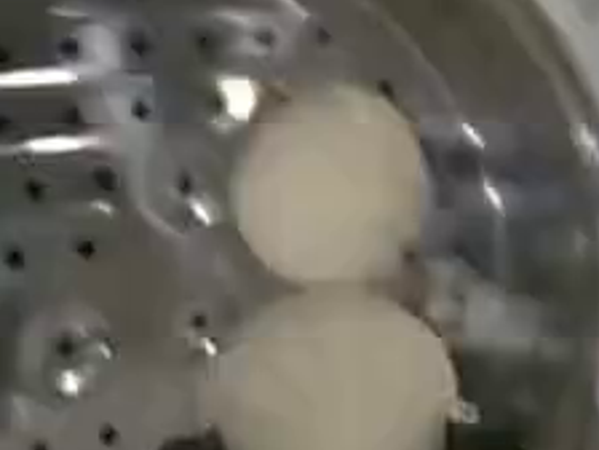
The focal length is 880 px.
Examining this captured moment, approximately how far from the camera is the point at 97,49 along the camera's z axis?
311mm

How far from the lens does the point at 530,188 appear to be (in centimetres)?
33.9

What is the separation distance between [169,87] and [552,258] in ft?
0.53

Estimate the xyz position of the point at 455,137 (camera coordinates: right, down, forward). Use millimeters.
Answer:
(61, -34, 344)

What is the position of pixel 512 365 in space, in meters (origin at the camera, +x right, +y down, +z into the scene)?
(0.085, 0.056, 0.349)

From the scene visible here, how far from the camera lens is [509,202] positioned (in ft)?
1.14

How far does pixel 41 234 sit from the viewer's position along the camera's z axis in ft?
1.02

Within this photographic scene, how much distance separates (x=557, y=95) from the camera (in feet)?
1.03

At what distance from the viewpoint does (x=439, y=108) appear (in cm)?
33.9

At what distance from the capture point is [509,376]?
0.35 meters

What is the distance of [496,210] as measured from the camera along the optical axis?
35.1cm

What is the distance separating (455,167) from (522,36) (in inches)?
2.45

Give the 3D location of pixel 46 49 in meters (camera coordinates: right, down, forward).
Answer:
(-0.088, -0.061, 0.304)

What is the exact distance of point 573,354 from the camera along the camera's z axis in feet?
1.11
